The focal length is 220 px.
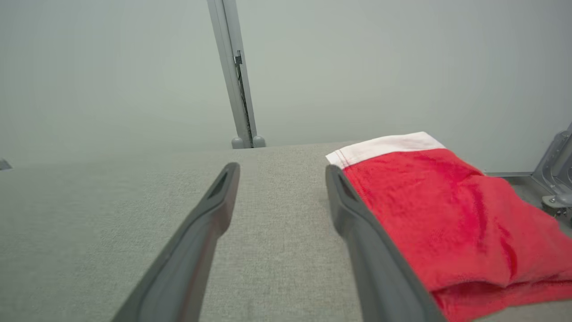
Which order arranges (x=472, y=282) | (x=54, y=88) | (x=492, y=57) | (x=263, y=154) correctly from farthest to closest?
(x=54, y=88) → (x=492, y=57) → (x=263, y=154) → (x=472, y=282)

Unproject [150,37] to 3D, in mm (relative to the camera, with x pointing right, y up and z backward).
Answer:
(-350, 315, -558)

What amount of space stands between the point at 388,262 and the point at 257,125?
2.163 feet

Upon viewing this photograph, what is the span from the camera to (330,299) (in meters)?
0.19

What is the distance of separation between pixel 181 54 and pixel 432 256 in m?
0.67

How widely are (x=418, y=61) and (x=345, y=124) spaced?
25.1 centimetres

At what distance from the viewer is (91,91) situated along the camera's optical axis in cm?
63.8

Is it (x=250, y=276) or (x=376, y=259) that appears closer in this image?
(x=376, y=259)

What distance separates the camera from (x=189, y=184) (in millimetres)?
333

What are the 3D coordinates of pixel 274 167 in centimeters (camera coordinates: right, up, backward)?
(-1.7, -1.4, -35.9)

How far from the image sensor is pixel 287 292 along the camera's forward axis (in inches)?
7.58

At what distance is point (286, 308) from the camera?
0.18 meters

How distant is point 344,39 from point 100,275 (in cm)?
63.7

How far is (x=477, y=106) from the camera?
62.6 centimetres

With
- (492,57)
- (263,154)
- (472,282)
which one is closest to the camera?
(472,282)

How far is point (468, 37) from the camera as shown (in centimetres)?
52.9

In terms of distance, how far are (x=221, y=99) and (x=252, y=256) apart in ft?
1.73

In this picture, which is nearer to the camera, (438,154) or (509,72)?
(438,154)

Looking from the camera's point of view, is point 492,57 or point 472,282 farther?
point 492,57

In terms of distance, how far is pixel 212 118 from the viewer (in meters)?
0.68

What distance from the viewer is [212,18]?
1.747ft

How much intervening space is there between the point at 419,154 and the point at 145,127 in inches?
30.06

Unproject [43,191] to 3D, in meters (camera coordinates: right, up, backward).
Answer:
(-0.418, -0.058, -0.356)
